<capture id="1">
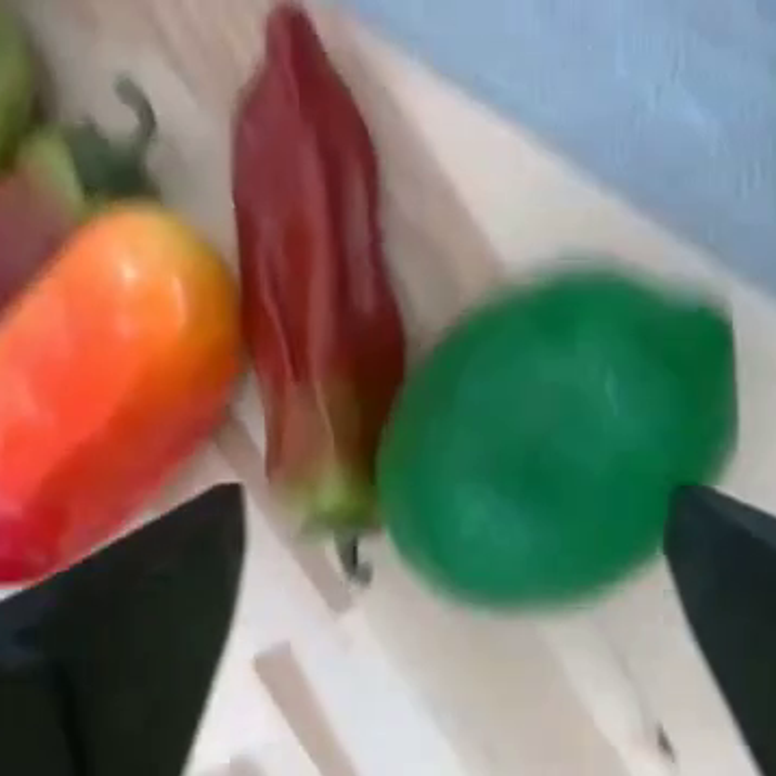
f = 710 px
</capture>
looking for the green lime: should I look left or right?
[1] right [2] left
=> [1] right
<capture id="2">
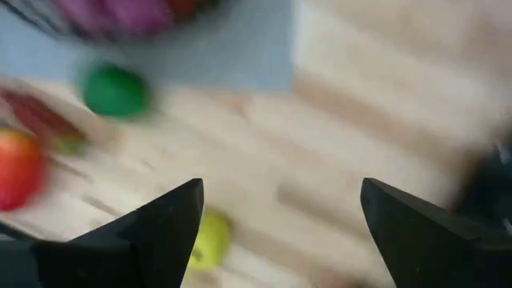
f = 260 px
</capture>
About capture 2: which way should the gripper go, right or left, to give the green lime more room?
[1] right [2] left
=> [1] right
